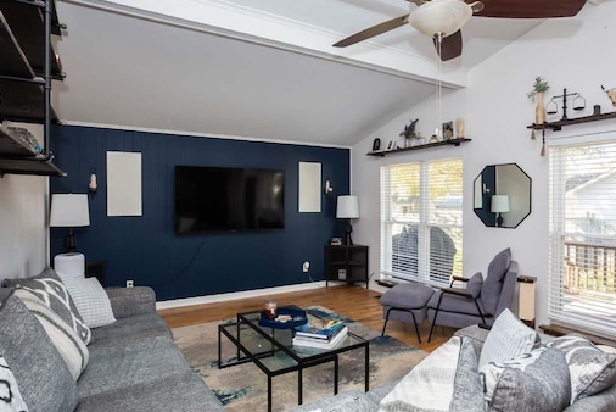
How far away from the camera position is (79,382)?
1.98 metres

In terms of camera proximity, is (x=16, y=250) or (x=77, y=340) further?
(x=16, y=250)

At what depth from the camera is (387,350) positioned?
11.5 ft

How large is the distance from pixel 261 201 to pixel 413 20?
3876mm

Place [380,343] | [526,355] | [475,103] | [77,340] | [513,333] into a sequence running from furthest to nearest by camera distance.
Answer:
[475,103], [380,343], [77,340], [513,333], [526,355]

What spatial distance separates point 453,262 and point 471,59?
2.35 meters

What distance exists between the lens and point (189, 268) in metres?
5.29

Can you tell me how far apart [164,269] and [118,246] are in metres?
0.61

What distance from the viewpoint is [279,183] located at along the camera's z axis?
5.78 meters

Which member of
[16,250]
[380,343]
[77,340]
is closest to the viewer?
[77,340]

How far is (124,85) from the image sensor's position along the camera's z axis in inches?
162

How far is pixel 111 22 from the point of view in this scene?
3196mm

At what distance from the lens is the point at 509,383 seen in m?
1.05

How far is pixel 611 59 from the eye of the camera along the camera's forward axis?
3.26 m

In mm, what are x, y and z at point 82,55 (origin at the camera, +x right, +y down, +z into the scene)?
(-1927, -1281, 3585)

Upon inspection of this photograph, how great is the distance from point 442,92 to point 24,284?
452 centimetres

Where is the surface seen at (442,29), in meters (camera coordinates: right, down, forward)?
(0.72, -0.94, 2.12)

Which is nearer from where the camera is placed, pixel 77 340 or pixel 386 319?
pixel 77 340

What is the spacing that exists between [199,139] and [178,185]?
0.72m

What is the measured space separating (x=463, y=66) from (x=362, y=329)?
312 centimetres

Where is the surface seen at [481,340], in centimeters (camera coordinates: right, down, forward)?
(110, 85, 238)

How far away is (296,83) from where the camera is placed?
14.4 ft

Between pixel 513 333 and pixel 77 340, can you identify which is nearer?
pixel 513 333
